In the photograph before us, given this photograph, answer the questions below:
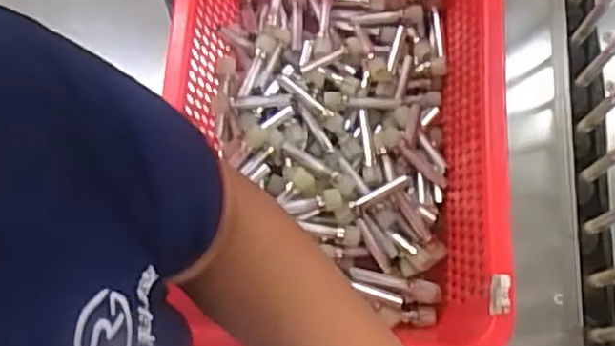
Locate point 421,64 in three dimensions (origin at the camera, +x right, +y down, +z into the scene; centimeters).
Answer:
(14.2, -13.5, 85.9)

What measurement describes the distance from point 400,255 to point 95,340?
0.548m

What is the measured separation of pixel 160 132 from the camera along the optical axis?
413mm

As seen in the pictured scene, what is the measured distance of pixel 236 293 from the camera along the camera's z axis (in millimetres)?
475

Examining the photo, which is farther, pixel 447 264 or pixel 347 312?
pixel 447 264

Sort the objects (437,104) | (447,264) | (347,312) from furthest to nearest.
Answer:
(437,104) > (447,264) > (347,312)

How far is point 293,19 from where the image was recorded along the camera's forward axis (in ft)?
2.917

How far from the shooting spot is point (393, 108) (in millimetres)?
842

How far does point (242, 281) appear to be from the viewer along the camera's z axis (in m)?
0.474

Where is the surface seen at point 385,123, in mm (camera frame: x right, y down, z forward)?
(95, -61, 843)

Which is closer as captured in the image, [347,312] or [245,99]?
[347,312]

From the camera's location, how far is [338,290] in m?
0.478

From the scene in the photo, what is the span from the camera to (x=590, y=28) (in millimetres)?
702

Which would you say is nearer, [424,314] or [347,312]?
[347,312]

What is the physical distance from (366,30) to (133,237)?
0.629 metres

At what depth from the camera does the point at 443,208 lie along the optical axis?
0.808 m

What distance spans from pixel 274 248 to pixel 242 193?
0.044m

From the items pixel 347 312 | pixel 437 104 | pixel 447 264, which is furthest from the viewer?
pixel 437 104

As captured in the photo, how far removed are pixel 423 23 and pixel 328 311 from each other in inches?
20.35

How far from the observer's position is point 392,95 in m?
0.852

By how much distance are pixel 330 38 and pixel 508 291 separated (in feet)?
1.286

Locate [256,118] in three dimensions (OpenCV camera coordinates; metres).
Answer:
(-0.060, -0.064, 0.814)

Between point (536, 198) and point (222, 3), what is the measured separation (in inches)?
17.88
